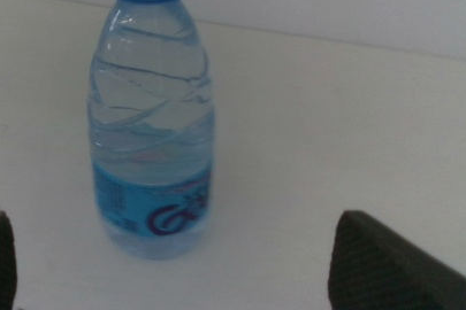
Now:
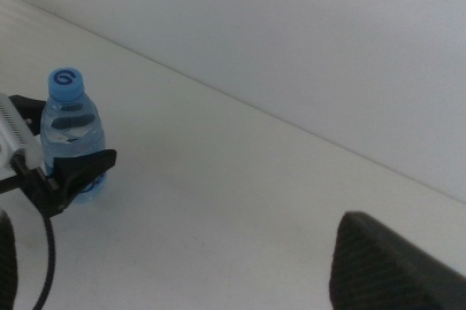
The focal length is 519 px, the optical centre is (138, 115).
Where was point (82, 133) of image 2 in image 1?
moved
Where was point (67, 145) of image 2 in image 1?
moved
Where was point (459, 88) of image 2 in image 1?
out of view
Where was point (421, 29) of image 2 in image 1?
out of view
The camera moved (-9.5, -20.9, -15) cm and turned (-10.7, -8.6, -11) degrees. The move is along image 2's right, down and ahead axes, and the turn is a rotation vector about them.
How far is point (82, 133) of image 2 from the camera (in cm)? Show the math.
Same point in image 1: it moved, so can't triangulate
Depth ≈ 48.6 cm
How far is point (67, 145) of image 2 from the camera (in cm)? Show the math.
Same point in image 1: it moved, so can't triangulate
Depth ≈ 49.1 cm
